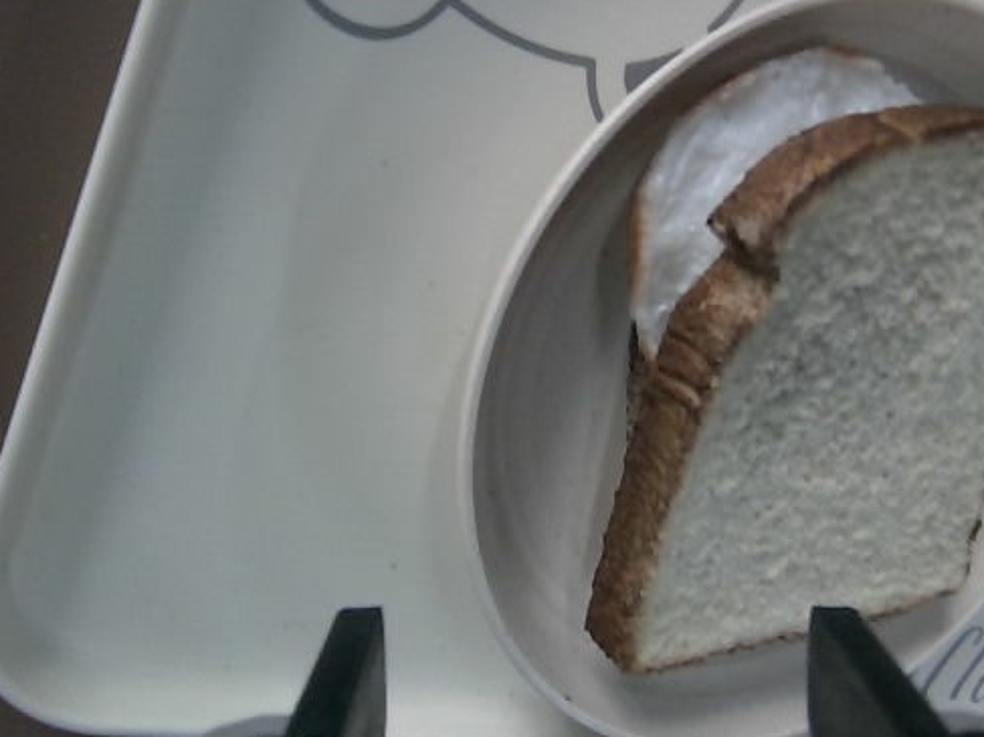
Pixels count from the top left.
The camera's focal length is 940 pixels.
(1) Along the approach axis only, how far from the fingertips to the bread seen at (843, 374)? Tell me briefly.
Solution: 2.1 inches along the approach axis.
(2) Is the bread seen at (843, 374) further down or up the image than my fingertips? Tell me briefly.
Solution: The bread seen at (843, 374) is further up in the image.
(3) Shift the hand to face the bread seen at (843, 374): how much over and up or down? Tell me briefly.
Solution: 2.3 inches right and 1.5 inches up, roughly.
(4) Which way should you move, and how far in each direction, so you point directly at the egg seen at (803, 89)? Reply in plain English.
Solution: Needs 2.0 inches right and 4.0 inches up to point at the egg.
